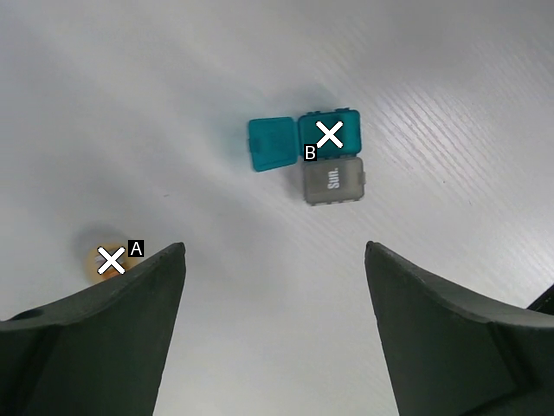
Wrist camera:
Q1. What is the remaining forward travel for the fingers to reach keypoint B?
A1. approximately 8.8 cm

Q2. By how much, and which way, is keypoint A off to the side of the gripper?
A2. left: 11.3 cm

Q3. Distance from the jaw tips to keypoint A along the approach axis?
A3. approximately 3.8 cm

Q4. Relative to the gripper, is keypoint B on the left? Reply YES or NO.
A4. NO

